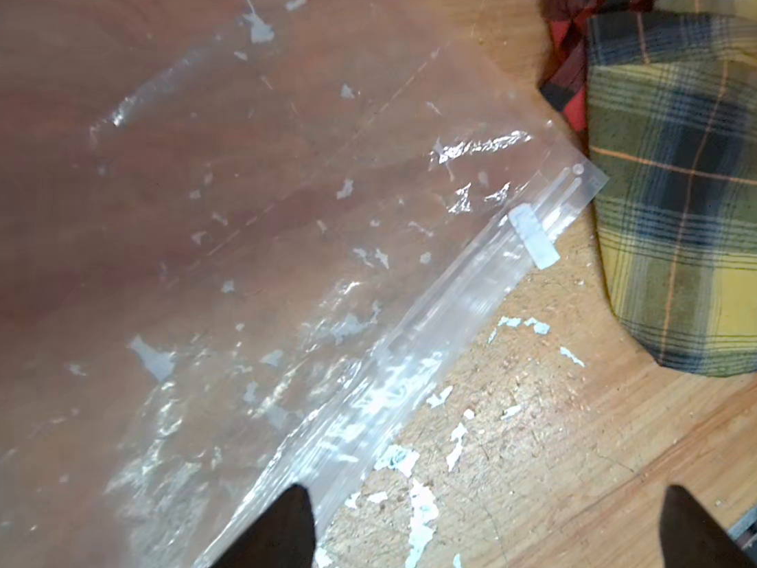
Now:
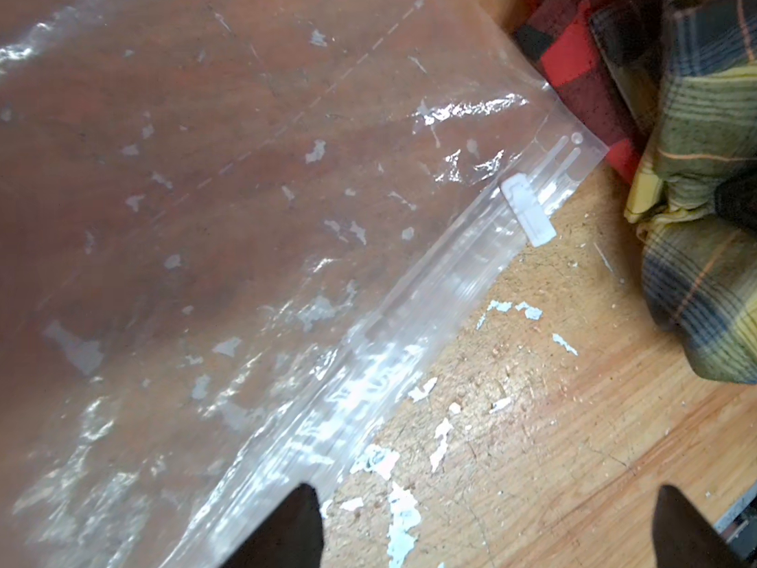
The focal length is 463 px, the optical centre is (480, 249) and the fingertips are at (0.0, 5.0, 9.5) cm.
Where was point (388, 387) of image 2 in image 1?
[405, 396]
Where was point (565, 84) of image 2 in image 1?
[584, 129]
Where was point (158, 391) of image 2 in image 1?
[216, 395]
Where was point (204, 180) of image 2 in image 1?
[253, 218]
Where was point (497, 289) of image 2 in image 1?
[507, 306]
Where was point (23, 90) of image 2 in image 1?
[114, 150]
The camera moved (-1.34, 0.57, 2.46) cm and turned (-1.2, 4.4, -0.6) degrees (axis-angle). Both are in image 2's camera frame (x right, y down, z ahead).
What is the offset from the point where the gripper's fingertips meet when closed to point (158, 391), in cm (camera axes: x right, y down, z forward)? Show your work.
Match in image 1: (216, 395)
Lens distortion: small
With the camera's turn undone = (216, 395) rotated by (1.2, -4.4, 0.6) degrees = (167, 388)
Parallax in x = 167 − 158 = 9 px, too small to triangulate
Depth ≈ 16.3 cm
Right of the camera ≈ -11.4 cm
Down from the camera ≈ 4.7 cm
From the fingertips = (right, down, depth) − fingertips = (-11.4, 4.7, 16.3) − (0.0, 5.0, 9.5) = (-11.4, -0.3, 6.8) cm
Would the fingertips close on that exact spot? no
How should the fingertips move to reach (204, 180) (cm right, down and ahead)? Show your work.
Match in image 1: (253, 218)
Lens distortion: small, but non-square pixels can throw off triangulation
Depth ≈ 17.2 cm
Right of the camera ≈ -10.3 cm
Down from the camera ≈ -2.4 cm
From the fingertips = (right, down, depth) − fingertips = (-10.3, -2.4, 17.2) − (0.0, 5.0, 9.5) = (-10.3, -7.4, 7.7) cm
Would the fingertips close on that exact spot? no
